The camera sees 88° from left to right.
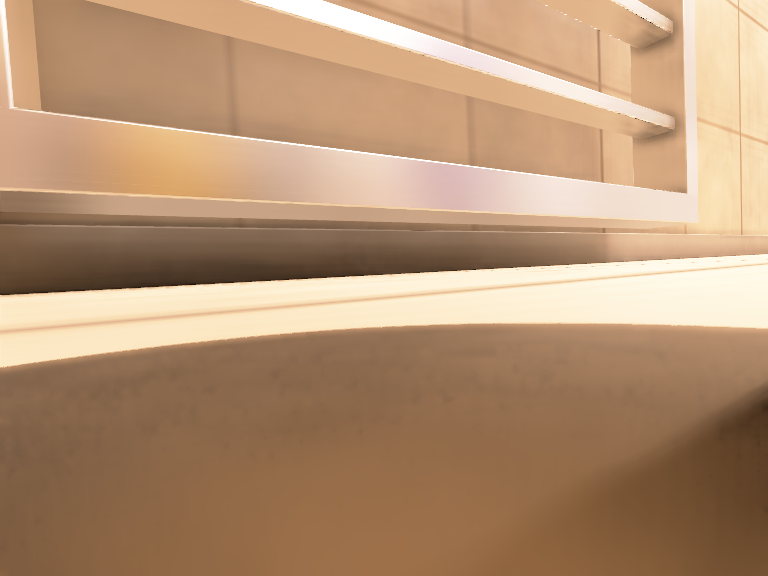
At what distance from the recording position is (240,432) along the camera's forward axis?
0.450 ft

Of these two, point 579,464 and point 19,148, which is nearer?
point 579,464

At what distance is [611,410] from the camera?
5.53 inches

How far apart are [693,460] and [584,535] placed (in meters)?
0.049

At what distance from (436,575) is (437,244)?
0.426 m

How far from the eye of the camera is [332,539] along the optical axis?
0.260 feet

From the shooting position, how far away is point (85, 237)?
0.993 feet

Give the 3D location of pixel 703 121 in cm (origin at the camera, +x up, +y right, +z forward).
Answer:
(36.5, 70.1, 87.2)

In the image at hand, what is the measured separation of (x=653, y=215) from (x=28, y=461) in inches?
23.63

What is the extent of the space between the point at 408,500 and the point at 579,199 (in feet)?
1.337

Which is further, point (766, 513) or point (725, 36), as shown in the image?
point (725, 36)

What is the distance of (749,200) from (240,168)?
1.285 meters

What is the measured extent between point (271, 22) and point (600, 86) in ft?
2.006

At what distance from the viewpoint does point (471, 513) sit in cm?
8.5

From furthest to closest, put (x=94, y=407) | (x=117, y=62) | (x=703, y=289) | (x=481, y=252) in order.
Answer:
(x=481, y=252), (x=117, y=62), (x=94, y=407), (x=703, y=289)

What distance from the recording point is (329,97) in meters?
0.416

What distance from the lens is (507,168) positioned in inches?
21.83

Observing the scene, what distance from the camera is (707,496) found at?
3.44 inches

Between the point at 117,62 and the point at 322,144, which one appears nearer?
the point at 117,62

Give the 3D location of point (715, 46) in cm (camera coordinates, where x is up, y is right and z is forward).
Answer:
(54.7, 75.1, 90.1)

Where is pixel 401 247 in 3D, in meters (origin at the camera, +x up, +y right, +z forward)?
(0.046, 0.020, 0.452)

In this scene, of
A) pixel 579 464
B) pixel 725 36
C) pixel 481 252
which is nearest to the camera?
pixel 579 464

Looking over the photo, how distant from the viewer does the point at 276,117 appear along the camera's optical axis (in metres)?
0.387
